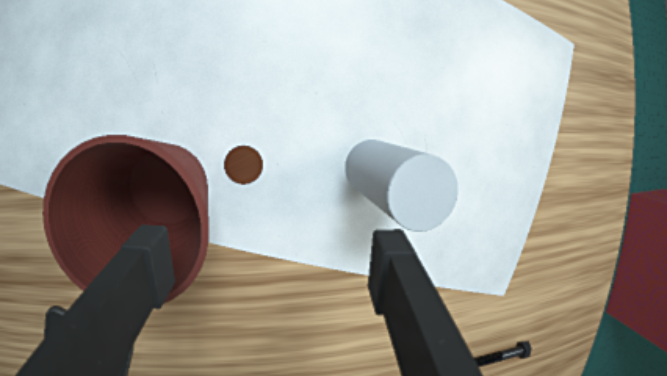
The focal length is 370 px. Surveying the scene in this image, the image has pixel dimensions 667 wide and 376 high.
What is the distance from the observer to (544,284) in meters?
0.29

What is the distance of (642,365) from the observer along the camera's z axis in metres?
1.57

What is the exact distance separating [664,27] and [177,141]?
195.2 cm

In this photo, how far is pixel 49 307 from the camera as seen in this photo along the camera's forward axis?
0.21 meters

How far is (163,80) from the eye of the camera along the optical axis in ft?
0.66

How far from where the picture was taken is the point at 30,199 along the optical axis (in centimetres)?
19.5

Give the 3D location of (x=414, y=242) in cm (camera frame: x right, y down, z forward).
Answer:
(5.6, 3.7, 25.5)

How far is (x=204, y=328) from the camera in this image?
0.781ft

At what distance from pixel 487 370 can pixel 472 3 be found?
1.012 feet

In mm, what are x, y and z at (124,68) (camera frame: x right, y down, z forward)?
(-125, -73, 194)

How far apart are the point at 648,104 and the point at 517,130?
1.51m

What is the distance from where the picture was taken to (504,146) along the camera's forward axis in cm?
25.6

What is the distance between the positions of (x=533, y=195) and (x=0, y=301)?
0.43m

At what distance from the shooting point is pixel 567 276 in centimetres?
29.9

